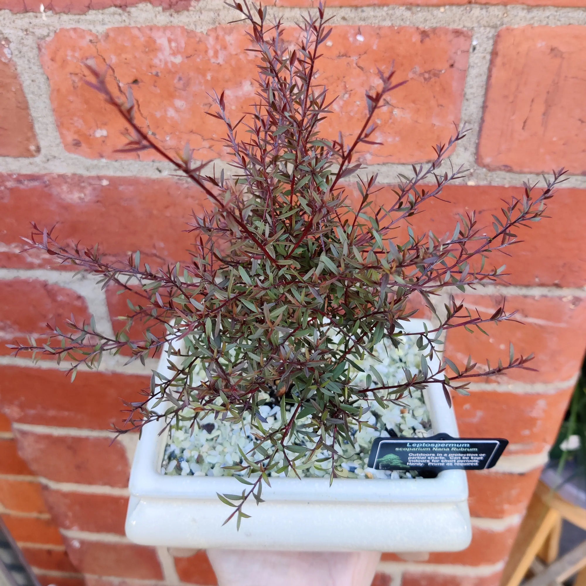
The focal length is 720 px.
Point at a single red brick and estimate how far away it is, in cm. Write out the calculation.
Location: (198, 75)
Edges: (52, 87), (462, 84)
Size in pixels = √((462 − 52)² + (87 − 84)²) = 410 px
Physical size ≈ 21.5 cm
Distance = focal length × physical size / size in pixels = 720 × 21.5 / 410 = 37.8 cm
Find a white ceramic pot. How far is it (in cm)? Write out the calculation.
Location: (301, 505)
Edges: (128, 505), (466, 502)
Size in pixels = √((466 − 128)² + (505 − 502)²) = 338 px
Physical size ≈ 16.1 cm
Distance = focal length × physical size / size in pixels = 720 × 16.1 / 338 = 34.3 cm
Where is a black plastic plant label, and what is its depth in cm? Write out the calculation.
Location: (436, 453)
Edges: (370, 454), (502, 451)
Size in pixels = √((502 − 370)² + (454 − 451)²) = 132 px
Physical size ≈ 6.4 cm
Distance = focal length × physical size / size in pixels = 720 × 6.4 / 132 = 34.9 cm
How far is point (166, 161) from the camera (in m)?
0.403
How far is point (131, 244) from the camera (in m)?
0.431
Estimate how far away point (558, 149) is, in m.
0.380
